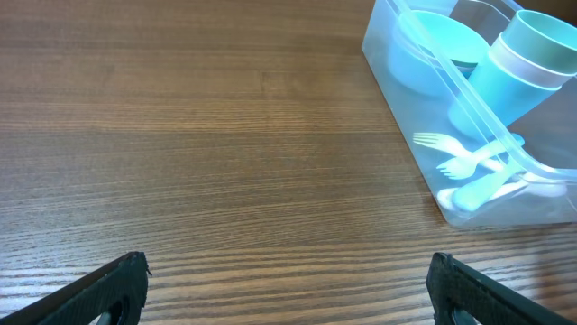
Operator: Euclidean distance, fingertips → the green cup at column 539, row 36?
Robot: 30 cm
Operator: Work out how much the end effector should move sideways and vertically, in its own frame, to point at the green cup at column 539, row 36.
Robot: 22 cm right and 6 cm up
